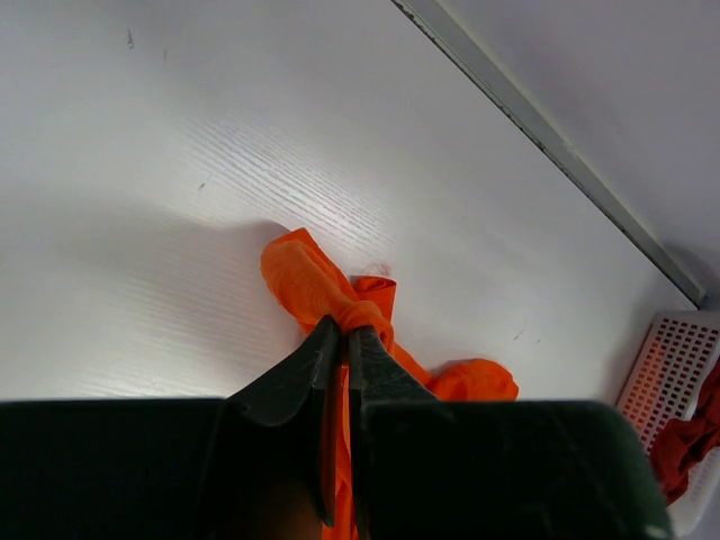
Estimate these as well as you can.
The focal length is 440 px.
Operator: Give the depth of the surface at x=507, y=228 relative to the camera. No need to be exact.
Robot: About 469 millimeters.
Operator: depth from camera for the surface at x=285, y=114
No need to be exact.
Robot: About 317 millimeters.
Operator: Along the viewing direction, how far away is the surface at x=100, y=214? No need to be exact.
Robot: About 271 millimeters.
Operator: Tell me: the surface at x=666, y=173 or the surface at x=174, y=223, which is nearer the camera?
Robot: The surface at x=174, y=223.
